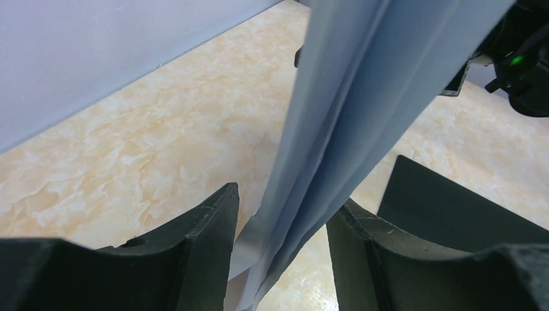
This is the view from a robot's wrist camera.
<question>Estimate the true distance between pixel (150, 241) and pixel (351, 286).
a) 0.092 m
b) 0.043 m
c) 0.063 m
d) 0.134 m</question>
<answer>c) 0.063 m</answer>
<question>What's the depth of pixel (49, 190) in this frame?
a) 0.289 m
b) 0.140 m
c) 0.068 m
d) 0.033 m</question>
<answer>a) 0.289 m</answer>
<question>Is the gap between the camera and pixel (78, 62) smaller than 0.2 m?
a) Yes
b) No</question>
<answer>b) No</answer>
<question>I'd like the distance from the camera to pixel (128, 23).
a) 0.123 m
b) 0.376 m
c) 0.215 m</question>
<answer>b) 0.376 m</answer>
<question>In the actual world, pixel (202, 159) is how far from pixel (407, 208)?
a) 0.578 m
b) 0.057 m
c) 0.267 m
d) 0.123 m</question>
<answer>c) 0.267 m</answer>
